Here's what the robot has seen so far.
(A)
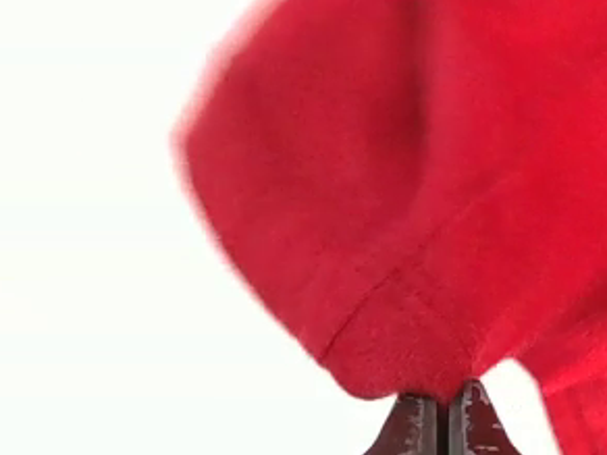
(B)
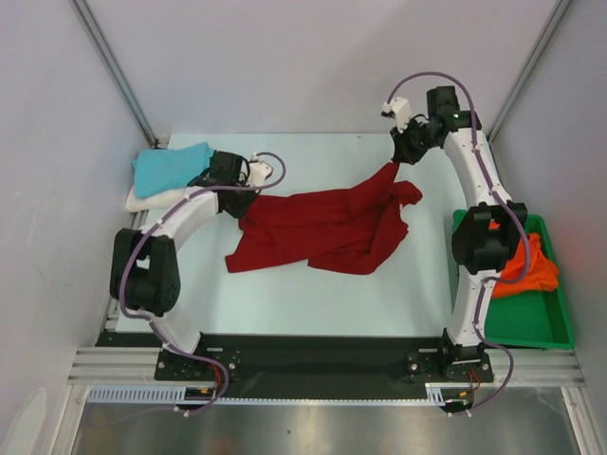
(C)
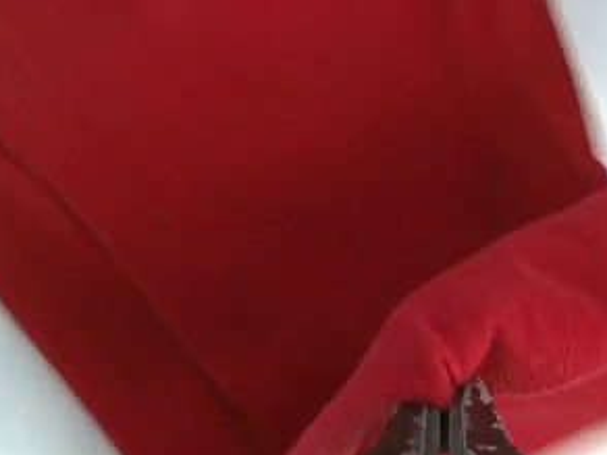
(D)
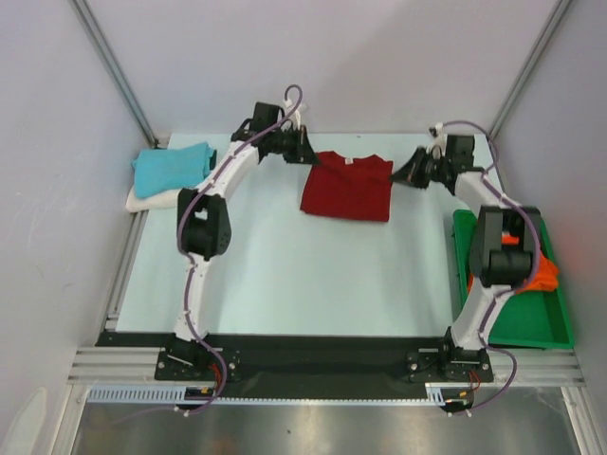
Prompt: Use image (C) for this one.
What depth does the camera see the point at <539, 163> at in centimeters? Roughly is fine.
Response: Looks like 33 cm.

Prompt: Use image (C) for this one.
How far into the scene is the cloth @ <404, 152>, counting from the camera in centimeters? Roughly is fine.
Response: The depth is 31 cm.

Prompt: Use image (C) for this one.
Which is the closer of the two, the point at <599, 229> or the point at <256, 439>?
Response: Looks like the point at <599, 229>.

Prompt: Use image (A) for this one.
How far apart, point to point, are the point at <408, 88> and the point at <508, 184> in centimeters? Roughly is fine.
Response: Roughly 3 cm.

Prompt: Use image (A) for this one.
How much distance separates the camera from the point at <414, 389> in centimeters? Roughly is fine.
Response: Roughly 14 cm from the viewpoint.

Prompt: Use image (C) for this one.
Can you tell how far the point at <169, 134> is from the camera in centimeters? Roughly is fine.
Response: It's 27 cm away.

